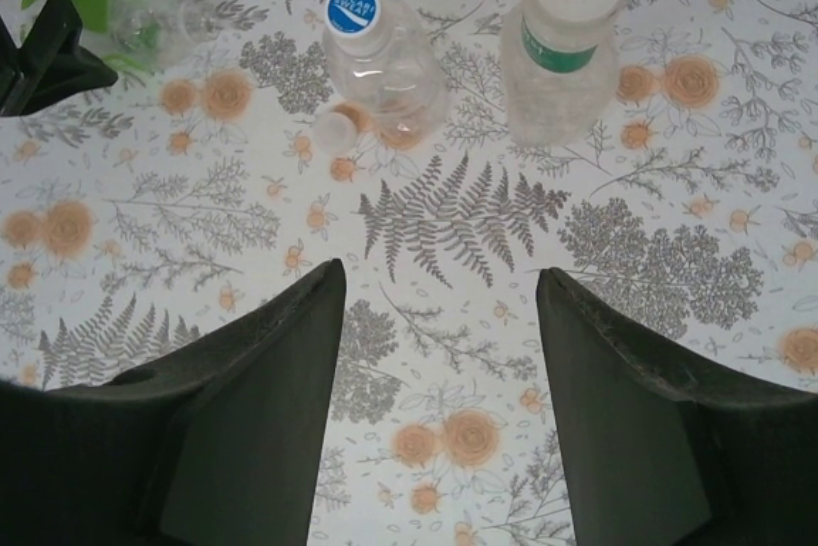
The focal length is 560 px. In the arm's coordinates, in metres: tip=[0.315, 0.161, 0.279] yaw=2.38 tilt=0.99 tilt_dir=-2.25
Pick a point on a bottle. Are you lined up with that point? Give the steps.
Bottle: at (558, 47)
Spot straight below the gripper: (494, 269)
Offset right in the image ≈ 0.038 m
Offset up in the image ≈ 0.097 m
Image right, in the arm's axes = (cos(yaw), sin(yaw)) = (cos(2.38), sin(2.38)) = (-0.724, 0.690)
Image up, in the arm's axes = (-sin(yaw), cos(yaw)) = (-0.690, -0.724)
Move = offset right × image right + offset up × image up = 0.038 × (-0.724, 0.690) + 0.097 × (-0.690, -0.724) = (-0.094, -0.044) m
Target = tip + move = (0.315, 0.161) + (-0.094, -0.044) = (0.221, 0.117) m
Distance to move = √((-0.094)² + (-0.044)²) = 0.104 m
Lined up (within 0.02 m)? 0.104 ≥ 0.02, so no
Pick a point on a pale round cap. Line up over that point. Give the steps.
Pale round cap: at (334, 130)
Spot straight below the gripper: (494, 269)
Offset right in the image ≈ -0.119 m
Offset up in the image ≈ 0.105 m
Image right, in the arm's axes = (cos(yaw), sin(yaw)) = (cos(2.38), sin(2.38)) = (-0.724, 0.690)
Image up, in the arm's axes = (-sin(yaw), cos(yaw)) = (-0.690, -0.724)
Move = offset right × image right + offset up × image up = -0.119 × (-0.724, 0.690) + 0.105 × (-0.690, -0.724) = (0.014, -0.158) m
Target = tip + move = (0.315, 0.161) + (0.014, -0.158) = (0.329, 0.003) m
Distance to move = √(0.014² + (-0.158)²) = 0.159 m
Lined up before the move (within 0.02 m)? 0.159 ≥ 0.02, so no
